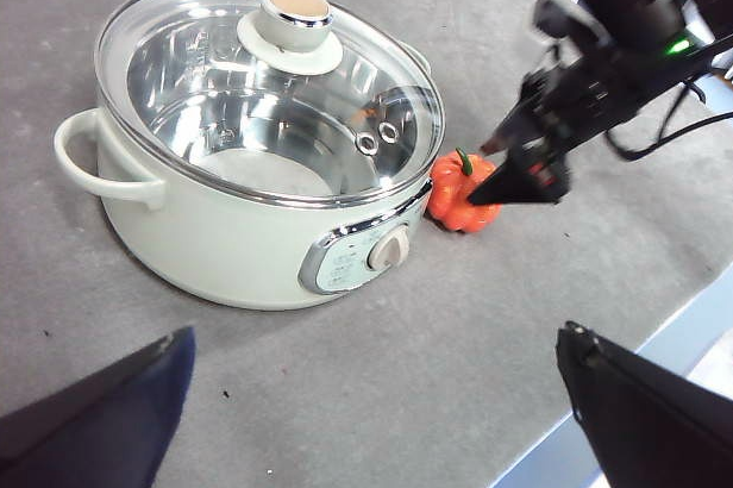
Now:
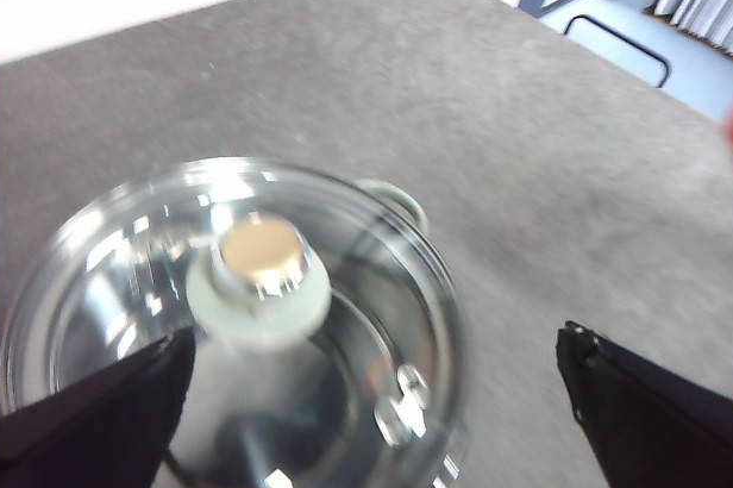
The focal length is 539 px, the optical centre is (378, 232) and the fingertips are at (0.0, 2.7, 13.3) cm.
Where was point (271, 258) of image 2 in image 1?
[303, 12]
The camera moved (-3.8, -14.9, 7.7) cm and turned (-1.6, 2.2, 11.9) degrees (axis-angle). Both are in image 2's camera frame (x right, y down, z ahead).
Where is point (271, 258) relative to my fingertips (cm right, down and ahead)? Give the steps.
Same point in image 1: (303, 12)
Lens distortion: small
With the camera's turn undone = (303, 12) rotated by (1.6, -2.2, -11.9) degrees = (235, 15)
Disparity in y = 15 - 258 = -243 px
Pixels from centre = 15 - 232 = -217 px
Depth = (focal length * move down - pixels from centre * move ahead) / disparity = (539 * (-14.9) - (-217) * 7.7) / (-243) = (-8031.1 - (-1670.9)) / (-243) = -6360.2 / (-243) = 26.2 cm
Right of the camera = (x - centre x) * depth / focal length = (271 - 378) * 26.2 / 539 = -5.2 cm
Down from the camera = (y - centre y) * depth / focal length = (258 - 232) * 26.2 / 539 = 1.3 cm
Offset = (right, down, depth) - fingertips = (-5.2, 1.3, 26.2) - (0.0, 2.7, 13.3) = (-5.2, -1.4, 12.9) cm
Is that point where the fingertips would close? no
